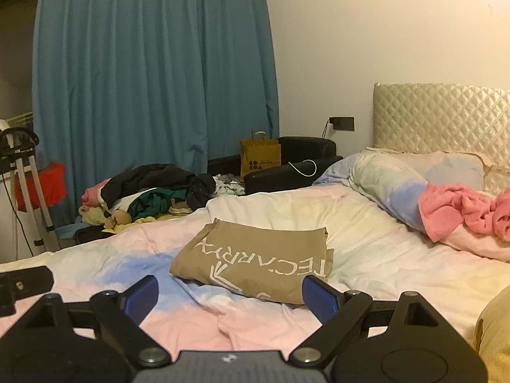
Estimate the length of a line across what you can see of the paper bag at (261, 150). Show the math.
Real size ≈ 26.7 cm
Endpoints: (240, 159), (279, 144)
Size in pixels = √((279 - 240)² + (159 - 144)²) = 42 px
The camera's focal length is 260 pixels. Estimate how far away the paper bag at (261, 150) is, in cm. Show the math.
Depth = focal length × real size / size in pixels = 260 × 26.7 / 42 = 165.3 cm
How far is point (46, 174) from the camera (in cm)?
103.6
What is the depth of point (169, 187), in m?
1.273
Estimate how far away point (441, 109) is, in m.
0.879
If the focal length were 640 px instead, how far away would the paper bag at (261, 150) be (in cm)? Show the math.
Depth = focal length × real size / size in pixels = 640 × 26.7 / 42 = 406.9 cm
